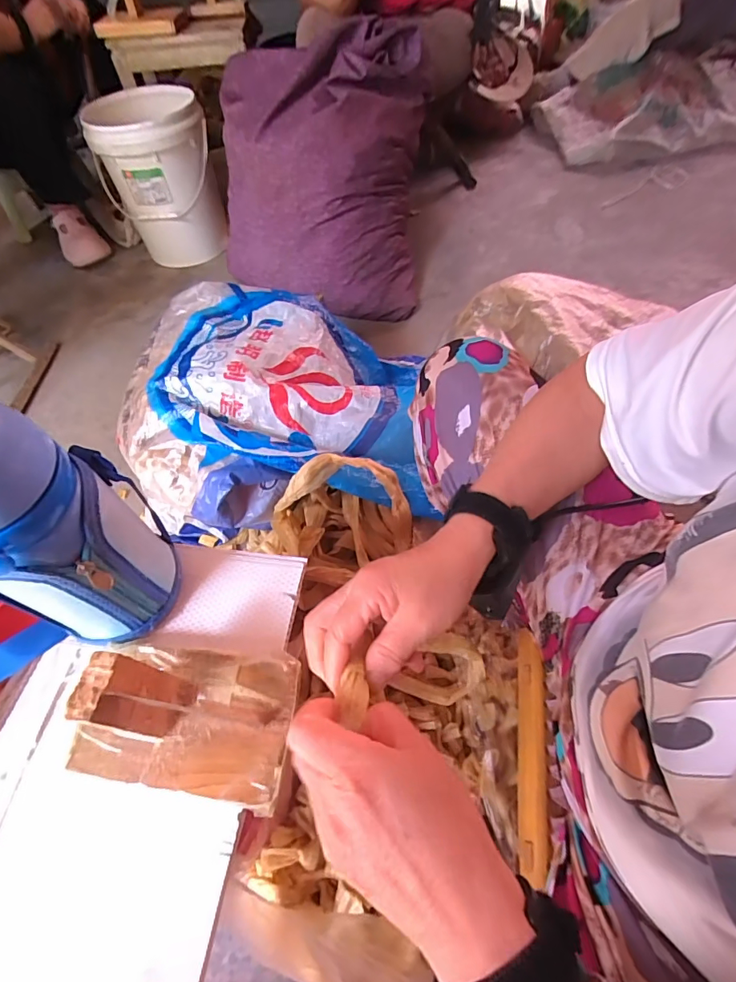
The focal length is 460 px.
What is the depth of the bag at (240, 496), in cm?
68.2
